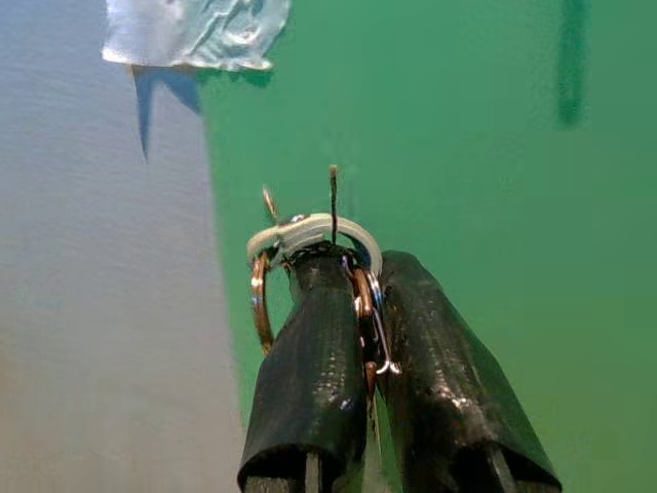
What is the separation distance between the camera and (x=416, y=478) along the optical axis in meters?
0.063

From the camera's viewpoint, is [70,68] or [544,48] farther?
[70,68]

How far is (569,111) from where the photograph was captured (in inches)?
5.17

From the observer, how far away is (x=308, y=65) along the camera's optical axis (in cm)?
14.8

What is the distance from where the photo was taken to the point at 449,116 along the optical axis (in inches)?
5.51

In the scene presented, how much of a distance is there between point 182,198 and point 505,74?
0.133 metres

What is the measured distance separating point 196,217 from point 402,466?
0.452 ft

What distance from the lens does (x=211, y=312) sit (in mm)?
187

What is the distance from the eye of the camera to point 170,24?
0.508 ft

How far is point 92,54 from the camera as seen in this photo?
0.172 m

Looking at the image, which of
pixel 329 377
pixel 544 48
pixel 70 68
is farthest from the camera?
pixel 70 68

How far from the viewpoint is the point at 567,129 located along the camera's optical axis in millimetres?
132

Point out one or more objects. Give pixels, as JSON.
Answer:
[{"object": "keys", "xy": [261, 298]}]

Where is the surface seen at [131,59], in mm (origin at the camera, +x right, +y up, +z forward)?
(-79, 74, 166)

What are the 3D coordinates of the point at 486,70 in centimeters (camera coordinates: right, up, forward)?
(5.1, 5.6, 13.5)

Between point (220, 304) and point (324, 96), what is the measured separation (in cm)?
9.9

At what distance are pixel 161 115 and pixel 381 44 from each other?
0.093m
